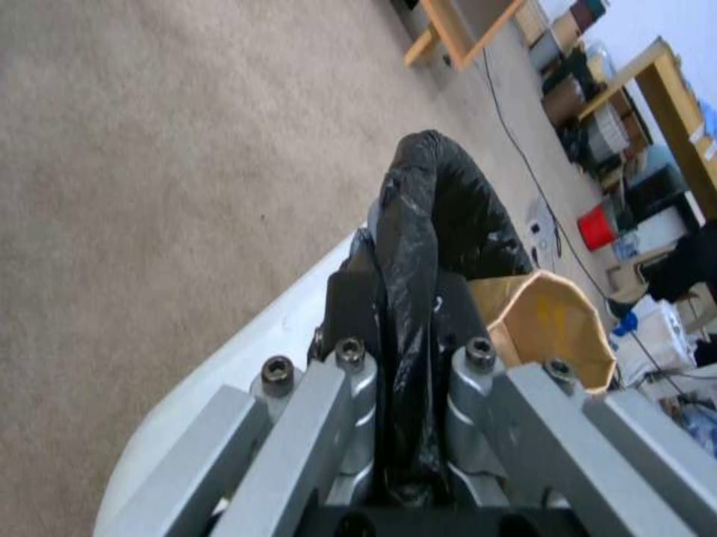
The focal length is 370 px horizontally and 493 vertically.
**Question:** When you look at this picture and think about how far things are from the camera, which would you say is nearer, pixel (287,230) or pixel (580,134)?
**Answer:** pixel (287,230)

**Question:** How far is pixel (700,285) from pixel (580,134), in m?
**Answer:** 1.28 m

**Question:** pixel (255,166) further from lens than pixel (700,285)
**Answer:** no

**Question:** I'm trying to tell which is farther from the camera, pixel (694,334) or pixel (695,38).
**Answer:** pixel (695,38)

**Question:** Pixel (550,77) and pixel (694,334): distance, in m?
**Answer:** 1.89 m

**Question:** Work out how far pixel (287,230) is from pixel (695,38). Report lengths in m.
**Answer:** 4.36 m

